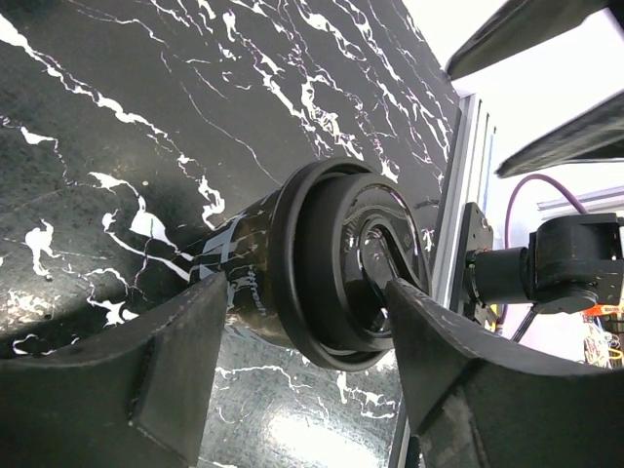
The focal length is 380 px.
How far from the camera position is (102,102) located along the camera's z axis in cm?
19.3

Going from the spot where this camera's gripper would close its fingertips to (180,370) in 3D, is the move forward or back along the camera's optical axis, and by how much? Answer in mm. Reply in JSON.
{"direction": "back", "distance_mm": 54}

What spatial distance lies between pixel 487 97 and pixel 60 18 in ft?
1.920

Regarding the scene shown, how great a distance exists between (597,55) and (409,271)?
1.782 feet

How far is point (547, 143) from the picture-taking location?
138mm

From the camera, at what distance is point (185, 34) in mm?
235

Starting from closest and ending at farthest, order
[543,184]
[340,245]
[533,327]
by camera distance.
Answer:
[340,245]
[533,327]
[543,184]

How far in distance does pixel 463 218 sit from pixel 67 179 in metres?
0.423

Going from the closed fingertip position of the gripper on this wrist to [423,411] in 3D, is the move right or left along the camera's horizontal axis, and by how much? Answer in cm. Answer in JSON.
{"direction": "right", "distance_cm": 3.2}

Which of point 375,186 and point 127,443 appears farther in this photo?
point 375,186

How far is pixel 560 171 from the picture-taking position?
2.205 feet

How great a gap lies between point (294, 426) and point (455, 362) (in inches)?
7.57

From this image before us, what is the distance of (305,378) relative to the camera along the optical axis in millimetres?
257

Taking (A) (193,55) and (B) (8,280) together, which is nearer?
(B) (8,280)

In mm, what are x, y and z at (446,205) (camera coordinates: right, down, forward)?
(160, -39, 459)

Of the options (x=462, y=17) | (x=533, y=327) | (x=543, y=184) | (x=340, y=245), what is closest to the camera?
(x=340, y=245)

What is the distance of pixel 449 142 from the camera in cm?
49.4

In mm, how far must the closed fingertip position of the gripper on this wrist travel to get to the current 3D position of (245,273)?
26

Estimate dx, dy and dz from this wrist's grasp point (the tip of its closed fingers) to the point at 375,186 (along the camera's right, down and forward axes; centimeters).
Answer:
(2.8, -4.0, 0.8)

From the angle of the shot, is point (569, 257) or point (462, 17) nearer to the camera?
point (569, 257)

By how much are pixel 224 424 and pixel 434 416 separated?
0.499 feet

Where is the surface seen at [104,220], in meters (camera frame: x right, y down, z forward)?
(-0.102, -0.008, 0.184)

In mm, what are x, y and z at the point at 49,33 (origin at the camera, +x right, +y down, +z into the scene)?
(-127, -98, 180)

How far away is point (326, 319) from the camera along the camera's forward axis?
0.430 feet

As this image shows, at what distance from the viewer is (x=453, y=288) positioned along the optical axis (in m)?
0.425

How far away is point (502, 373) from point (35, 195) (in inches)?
7.48

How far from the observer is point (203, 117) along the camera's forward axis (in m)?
0.234
